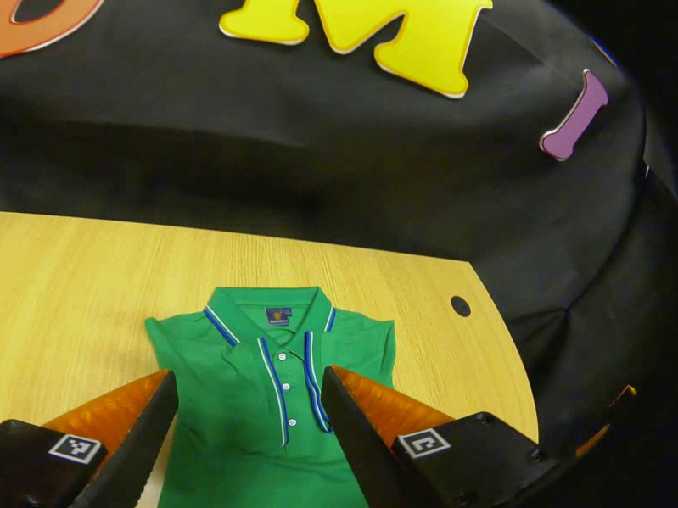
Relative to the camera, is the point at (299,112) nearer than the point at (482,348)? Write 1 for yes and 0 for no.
1

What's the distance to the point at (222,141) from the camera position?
28.8 centimeters, roughly.

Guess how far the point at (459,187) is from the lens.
The camera is 43.0 centimeters from the point at (459,187).

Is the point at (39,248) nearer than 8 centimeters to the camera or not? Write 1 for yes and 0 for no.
0

